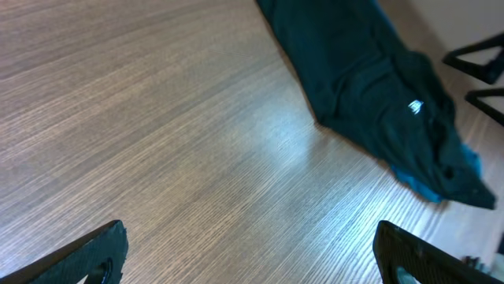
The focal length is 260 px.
Query: Is the black garment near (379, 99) leftwards compared to the claw?
Result: Nope
Query: how far forward along the approach axis is the black garment relative to the finger tips
Answer in a sentence.
Result: Along the tool axis, the black garment sits beyond the tool tip by 14.9 inches.
